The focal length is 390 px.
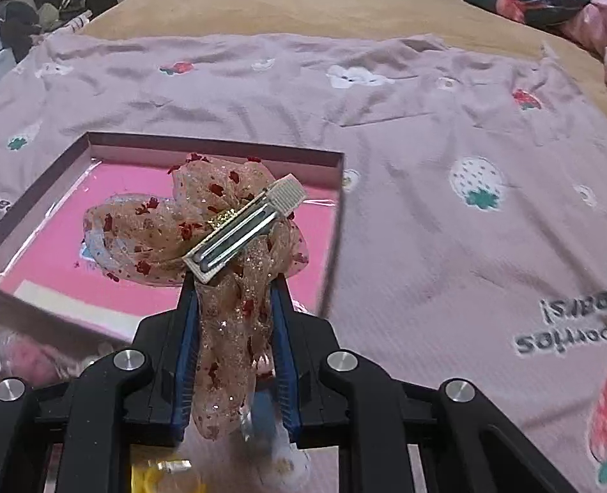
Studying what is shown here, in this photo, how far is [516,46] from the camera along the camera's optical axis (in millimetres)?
680

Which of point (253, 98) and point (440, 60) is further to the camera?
point (440, 60)

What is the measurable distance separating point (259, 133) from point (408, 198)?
18.9 cm

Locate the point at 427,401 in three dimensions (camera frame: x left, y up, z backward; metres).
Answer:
(-0.028, -0.034, -0.079)

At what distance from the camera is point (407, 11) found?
827mm

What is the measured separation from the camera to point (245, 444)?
22.1 cm

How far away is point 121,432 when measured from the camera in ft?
0.192

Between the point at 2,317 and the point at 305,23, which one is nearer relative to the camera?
the point at 2,317

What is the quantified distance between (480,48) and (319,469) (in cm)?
77.0

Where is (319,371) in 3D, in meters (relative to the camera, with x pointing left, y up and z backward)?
(-0.004, -0.027, -0.082)

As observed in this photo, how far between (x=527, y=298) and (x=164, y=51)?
0.675 m

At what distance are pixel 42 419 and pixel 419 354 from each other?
0.246 meters

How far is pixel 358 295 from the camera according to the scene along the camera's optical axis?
298mm

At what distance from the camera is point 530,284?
29.1cm

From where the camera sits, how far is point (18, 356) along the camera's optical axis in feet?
0.708

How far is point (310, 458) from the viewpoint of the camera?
216 mm

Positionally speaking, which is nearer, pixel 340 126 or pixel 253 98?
pixel 340 126
